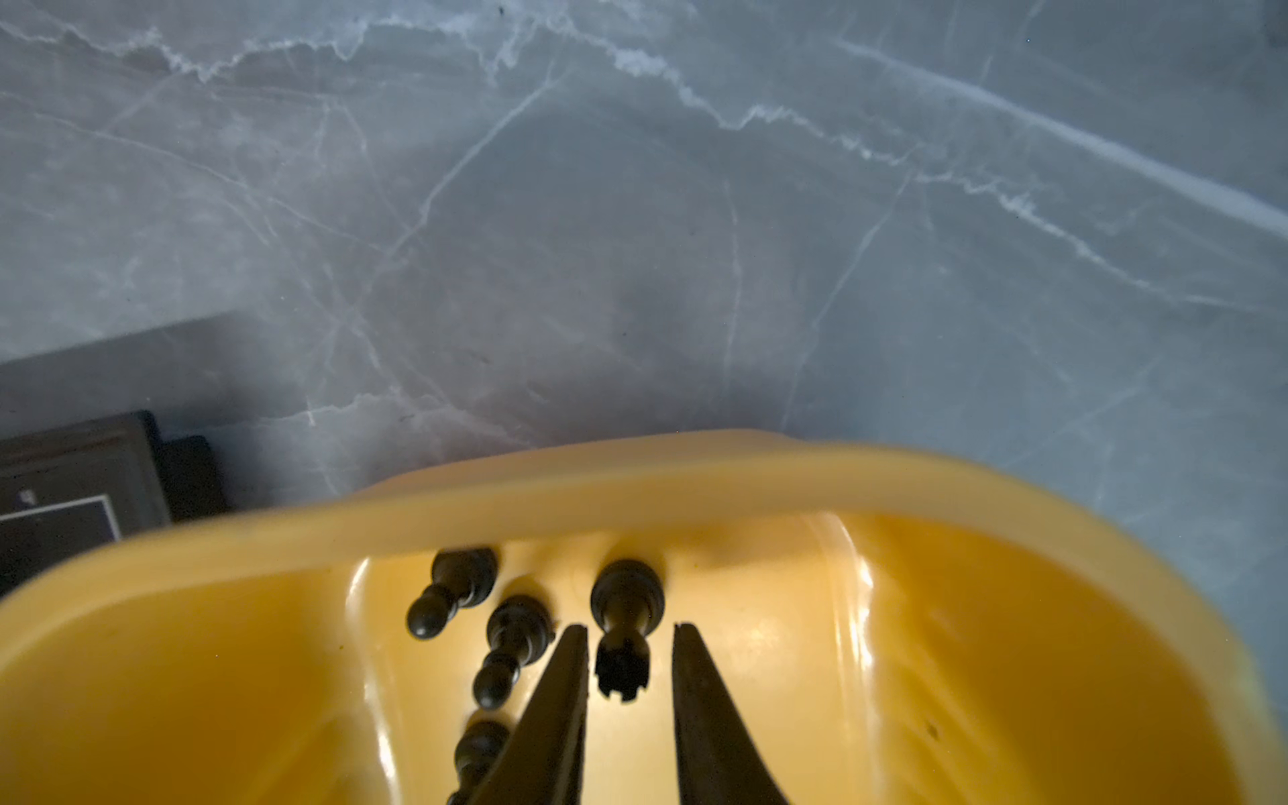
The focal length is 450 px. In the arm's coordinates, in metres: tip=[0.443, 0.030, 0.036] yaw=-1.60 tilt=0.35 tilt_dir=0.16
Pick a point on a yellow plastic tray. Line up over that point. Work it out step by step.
Yellow plastic tray: pixel (959, 647)
Spot straight below the gripper: (623, 647)
Gap right in the image ≈ 0.065 m
Gap up in the image ≈ 0.005 m
Image right, in the arm's axes = (cos(yaw), sin(yaw)) = (cos(-1.60), sin(-1.60)) = (-0.029, -1.000)
Image up, in the arm's axes = (-sin(yaw), cos(yaw)) = (1.000, -0.029)
Move = gap right · image right + gap up · image up = 0.065 · (-0.029, -1.000) + 0.005 · (1.000, -0.029) = (0.003, -0.065) m
Target = tip + move = (0.443, 0.030) + (0.003, -0.065) = (0.446, -0.035) m
Length of the move = √(0.003² + (-0.065)²) = 0.065 m
Lined up before the move (within 0.02 m)? 0.065 ≥ 0.02, so no
